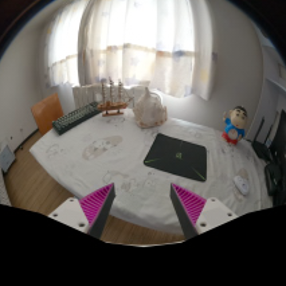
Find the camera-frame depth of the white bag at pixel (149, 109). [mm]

564 mm.

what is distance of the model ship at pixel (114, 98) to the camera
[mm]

647 mm.

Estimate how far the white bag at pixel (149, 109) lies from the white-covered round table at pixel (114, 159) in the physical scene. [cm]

29 cm.

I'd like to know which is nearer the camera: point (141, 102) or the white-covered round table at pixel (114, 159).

The white-covered round table at pixel (114, 159).

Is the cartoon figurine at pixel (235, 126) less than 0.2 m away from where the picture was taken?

No.

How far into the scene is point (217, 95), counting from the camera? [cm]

72 cm.

